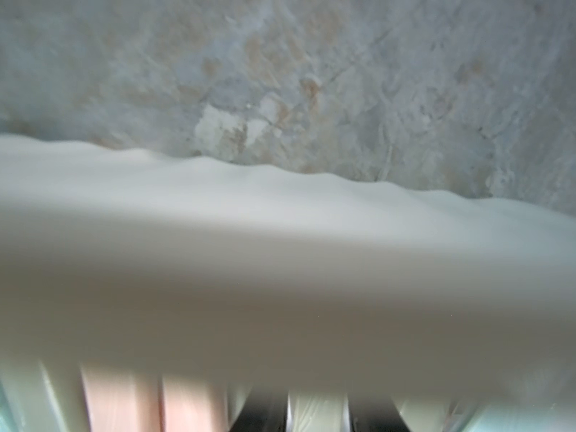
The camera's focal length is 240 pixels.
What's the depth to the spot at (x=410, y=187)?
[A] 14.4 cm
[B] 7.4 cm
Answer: B
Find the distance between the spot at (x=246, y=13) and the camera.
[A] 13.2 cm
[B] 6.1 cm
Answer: B
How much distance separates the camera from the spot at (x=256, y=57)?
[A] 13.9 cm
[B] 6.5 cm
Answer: B
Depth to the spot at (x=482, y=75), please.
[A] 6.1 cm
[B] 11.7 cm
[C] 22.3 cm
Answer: A
